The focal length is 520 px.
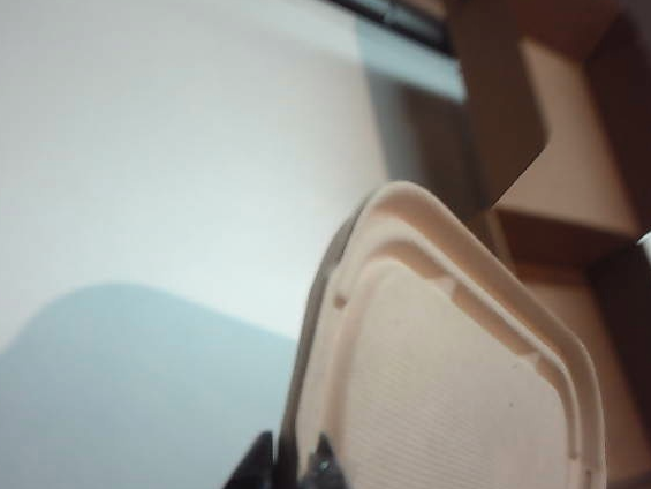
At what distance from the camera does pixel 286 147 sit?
353 millimetres

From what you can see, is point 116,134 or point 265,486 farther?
point 116,134

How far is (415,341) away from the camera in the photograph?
0.510 feet

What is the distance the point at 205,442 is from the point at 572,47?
1.551 ft

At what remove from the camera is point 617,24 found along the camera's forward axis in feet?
1.593

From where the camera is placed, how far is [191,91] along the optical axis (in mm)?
330

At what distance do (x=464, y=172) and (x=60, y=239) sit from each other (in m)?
0.327

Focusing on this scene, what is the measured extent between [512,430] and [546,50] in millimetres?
412

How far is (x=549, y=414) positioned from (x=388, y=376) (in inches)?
4.28

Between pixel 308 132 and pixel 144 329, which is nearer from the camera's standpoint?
pixel 144 329

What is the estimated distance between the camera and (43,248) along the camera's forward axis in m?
0.244

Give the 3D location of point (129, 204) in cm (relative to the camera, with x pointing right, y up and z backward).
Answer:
(-10.1, 2.1, -27.5)

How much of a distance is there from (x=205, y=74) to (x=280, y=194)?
9.3cm

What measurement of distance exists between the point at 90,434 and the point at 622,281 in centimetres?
44.6

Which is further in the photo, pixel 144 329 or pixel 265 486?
pixel 144 329

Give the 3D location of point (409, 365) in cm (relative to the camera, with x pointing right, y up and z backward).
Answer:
(2.4, -3.5, -15.1)

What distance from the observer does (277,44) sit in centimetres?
39.4

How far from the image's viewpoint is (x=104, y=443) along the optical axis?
0.223m

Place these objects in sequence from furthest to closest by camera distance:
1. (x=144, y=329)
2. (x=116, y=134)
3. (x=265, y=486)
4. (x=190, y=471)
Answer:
(x=116, y=134) → (x=144, y=329) → (x=190, y=471) → (x=265, y=486)

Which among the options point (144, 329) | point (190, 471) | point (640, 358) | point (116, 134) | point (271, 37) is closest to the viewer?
point (190, 471)

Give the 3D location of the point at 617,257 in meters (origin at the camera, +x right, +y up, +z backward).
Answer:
(0.267, -0.012, -0.473)

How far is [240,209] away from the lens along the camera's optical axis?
1.020ft

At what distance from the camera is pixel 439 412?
0.156 m
